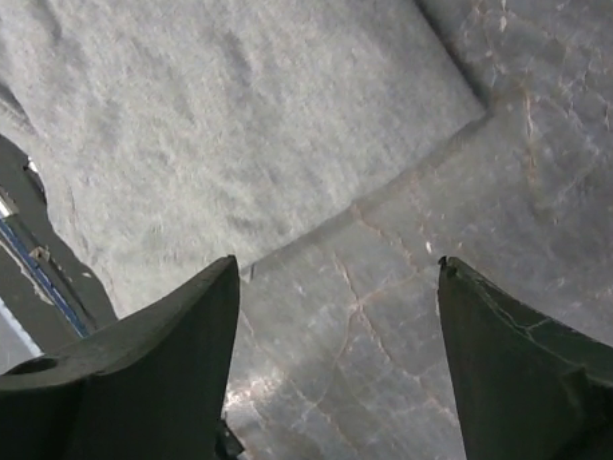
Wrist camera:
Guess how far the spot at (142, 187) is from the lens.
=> The camera depth at the spot at (142, 187) is 0.266 m.
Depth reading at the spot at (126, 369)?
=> From the viewpoint of this photo, the spot at (126, 369) is 0.075 m away.
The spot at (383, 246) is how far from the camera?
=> Seen from the camera, the spot at (383, 246) lies at a depth of 0.243 m.
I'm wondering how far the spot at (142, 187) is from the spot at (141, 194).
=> The spot at (141, 194) and the spot at (142, 187) are 0.005 m apart.
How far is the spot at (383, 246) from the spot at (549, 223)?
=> The 3D distance between the spot at (383, 246) and the spot at (549, 223) comes to 0.074 m.
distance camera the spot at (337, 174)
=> The spot at (337, 174) sits 0.204 m from the camera.
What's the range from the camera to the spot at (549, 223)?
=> The camera is separated from the spot at (549, 223) by 0.206 m.
